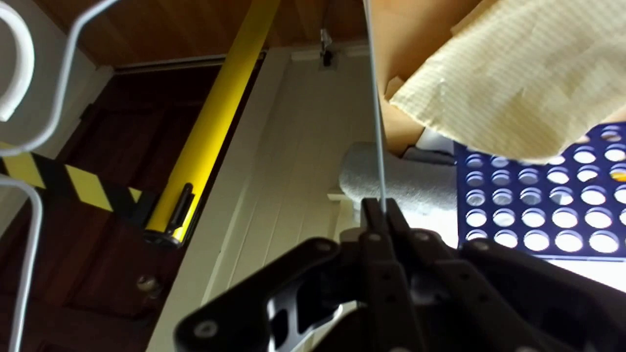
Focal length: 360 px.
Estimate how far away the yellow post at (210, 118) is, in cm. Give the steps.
Physical span ≈ 6.3 cm
Opposite edges: (199, 113), (228, 127)
Span in the image = √((228 - 199)² + (127 - 113)²) = 32 px
Distance from the camera = focal length · physical span / span in the image = 360 · 6.3 / 32 = 70.9 cm
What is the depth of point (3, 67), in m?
1.465
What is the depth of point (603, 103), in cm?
48.8
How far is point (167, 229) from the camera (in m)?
0.591
